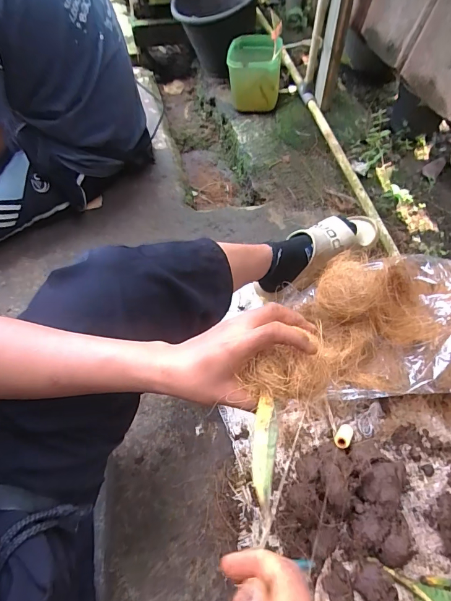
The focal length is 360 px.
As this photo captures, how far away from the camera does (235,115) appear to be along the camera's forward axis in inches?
47.19

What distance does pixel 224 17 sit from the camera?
3.664 feet

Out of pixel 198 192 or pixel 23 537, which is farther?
pixel 198 192

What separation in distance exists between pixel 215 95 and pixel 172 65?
50.2cm

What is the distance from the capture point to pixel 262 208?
0.957 meters

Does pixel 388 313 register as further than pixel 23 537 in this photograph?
Yes

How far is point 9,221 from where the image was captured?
32.87 inches

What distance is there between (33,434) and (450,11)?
967 mm

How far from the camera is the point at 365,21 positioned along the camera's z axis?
35.35 inches

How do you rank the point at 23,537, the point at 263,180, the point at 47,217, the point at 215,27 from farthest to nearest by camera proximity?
the point at 215,27 > the point at 263,180 > the point at 47,217 > the point at 23,537

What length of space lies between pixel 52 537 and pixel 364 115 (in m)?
1.216

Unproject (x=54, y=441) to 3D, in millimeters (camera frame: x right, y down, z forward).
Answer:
(-197, 163, 404)

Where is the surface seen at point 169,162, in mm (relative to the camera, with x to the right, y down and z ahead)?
(-166, -407, 1087)

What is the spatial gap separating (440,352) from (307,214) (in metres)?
0.471

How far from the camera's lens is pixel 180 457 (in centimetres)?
62.4

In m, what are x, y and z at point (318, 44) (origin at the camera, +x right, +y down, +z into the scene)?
(0.261, -0.718, 1.044)

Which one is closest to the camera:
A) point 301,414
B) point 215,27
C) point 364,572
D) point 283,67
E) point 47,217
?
point 364,572

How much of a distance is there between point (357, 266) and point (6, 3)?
716mm

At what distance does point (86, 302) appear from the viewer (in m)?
0.445

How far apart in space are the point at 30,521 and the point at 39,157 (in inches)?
30.11

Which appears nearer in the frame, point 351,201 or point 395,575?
point 395,575

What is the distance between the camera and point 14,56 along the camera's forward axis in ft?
2.179

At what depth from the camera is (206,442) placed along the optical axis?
0.635 meters
